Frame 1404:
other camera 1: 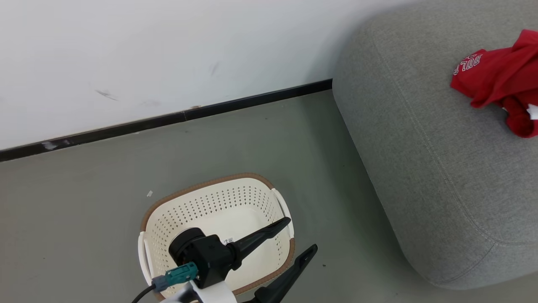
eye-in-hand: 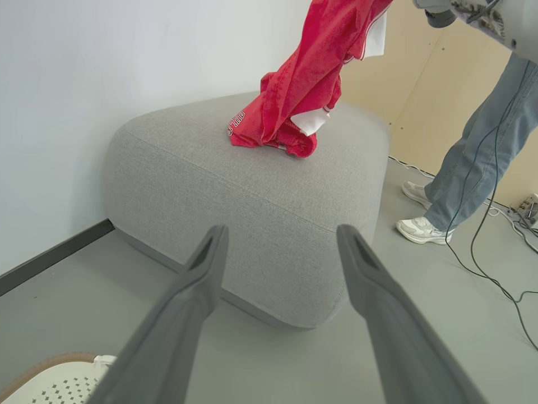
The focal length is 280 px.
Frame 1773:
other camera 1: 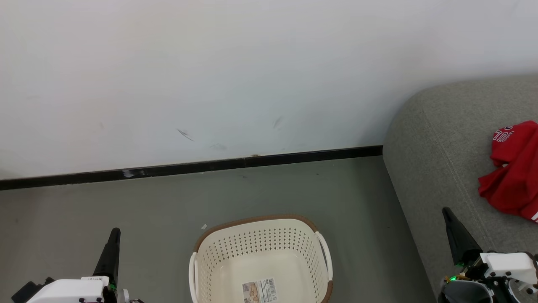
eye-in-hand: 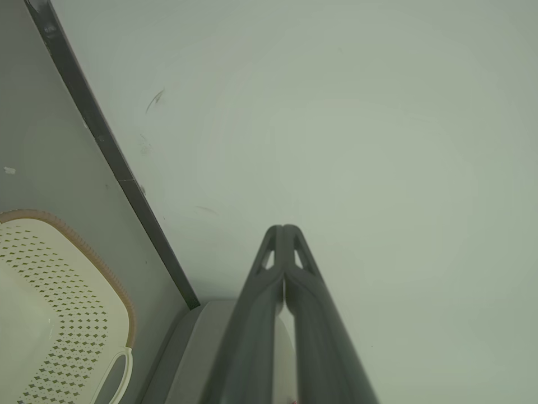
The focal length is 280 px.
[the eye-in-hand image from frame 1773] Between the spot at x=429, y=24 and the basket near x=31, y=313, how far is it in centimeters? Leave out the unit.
72.6
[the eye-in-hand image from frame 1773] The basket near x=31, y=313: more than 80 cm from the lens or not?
No.
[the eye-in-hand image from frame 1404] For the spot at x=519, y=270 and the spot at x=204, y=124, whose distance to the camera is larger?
spot at x=519, y=270
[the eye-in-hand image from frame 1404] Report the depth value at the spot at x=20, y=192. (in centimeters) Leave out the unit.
47.6
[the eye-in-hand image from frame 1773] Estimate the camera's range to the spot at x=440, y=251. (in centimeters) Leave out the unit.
58.4
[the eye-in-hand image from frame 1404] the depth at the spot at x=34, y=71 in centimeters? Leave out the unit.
40.6
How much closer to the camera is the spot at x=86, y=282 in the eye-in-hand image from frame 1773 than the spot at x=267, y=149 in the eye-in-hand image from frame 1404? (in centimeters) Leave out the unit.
11.8
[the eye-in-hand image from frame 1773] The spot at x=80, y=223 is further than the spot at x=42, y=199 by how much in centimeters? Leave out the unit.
7.2
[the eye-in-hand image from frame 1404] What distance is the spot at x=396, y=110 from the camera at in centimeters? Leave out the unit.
154.3
